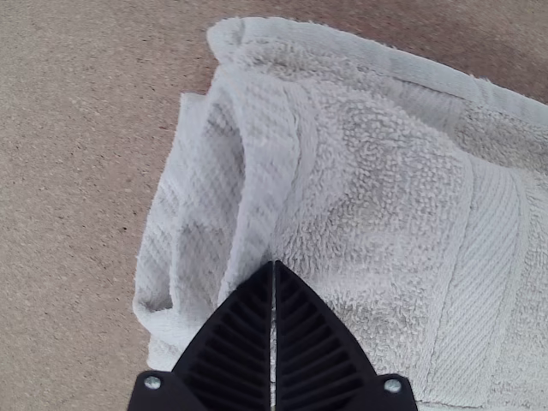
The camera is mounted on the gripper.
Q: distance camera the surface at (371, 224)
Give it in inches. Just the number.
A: 6.2
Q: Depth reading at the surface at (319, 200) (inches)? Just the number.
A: 6.0
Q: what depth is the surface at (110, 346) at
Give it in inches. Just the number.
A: 6.3
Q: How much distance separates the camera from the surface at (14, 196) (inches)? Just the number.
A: 6.2
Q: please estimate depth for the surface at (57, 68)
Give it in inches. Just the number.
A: 6.2
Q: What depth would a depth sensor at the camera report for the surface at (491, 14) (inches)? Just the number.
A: 6.3
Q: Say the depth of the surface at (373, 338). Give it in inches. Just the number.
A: 6.2
